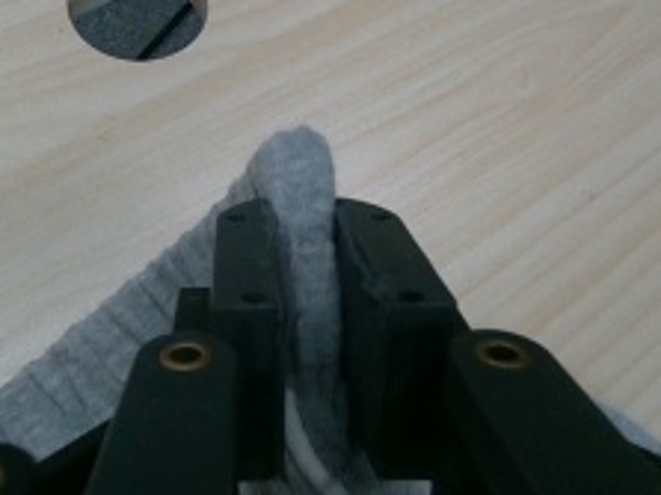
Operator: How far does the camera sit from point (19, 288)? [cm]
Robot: 18.3 cm
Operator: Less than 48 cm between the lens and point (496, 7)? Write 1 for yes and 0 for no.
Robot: 1
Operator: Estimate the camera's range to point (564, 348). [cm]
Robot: 22.2 cm
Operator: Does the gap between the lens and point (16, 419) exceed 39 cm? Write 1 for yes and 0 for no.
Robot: 0
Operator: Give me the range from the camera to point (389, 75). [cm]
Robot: 24.0 cm
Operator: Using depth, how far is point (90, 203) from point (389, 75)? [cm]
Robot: 11.8 cm
